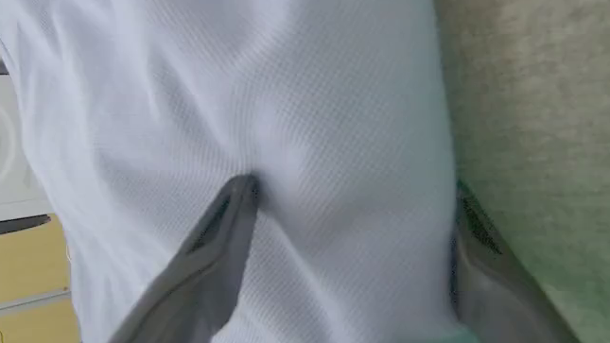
(1) In this image, is point (x=555, y=82) over 0.04 meters away from the camera?
Solution: yes
(2) How far is point (x=473, y=275) located from point (x=567, y=86)? (in m)
Solution: About 0.037 meters, straight-line.
(3) What's the range from the camera to point (x=473, y=275)? (in m)
Solution: I'd estimate 0.079 meters.
(4) Depth reading at point (x=589, y=168)? (in m)
Solution: Around 0.078 meters.
